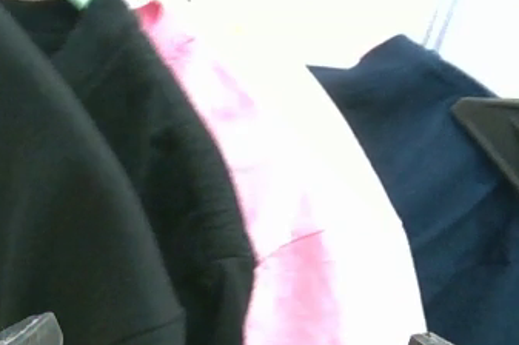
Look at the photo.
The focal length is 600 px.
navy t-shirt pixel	x=442, y=190
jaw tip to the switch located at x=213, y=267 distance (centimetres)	not in view
